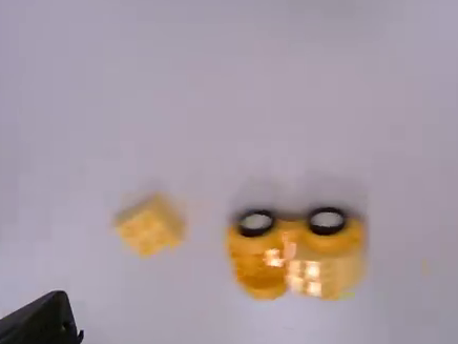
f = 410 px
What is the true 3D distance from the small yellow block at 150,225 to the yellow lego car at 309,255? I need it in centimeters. 11.2 cm.
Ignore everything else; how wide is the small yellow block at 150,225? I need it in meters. 0.041 m.
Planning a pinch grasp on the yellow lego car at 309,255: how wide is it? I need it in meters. 0.049 m.
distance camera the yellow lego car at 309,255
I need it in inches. 10.3 in.
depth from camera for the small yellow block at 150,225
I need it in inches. 11.3 in.
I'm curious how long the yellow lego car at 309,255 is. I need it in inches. 3.7 in.
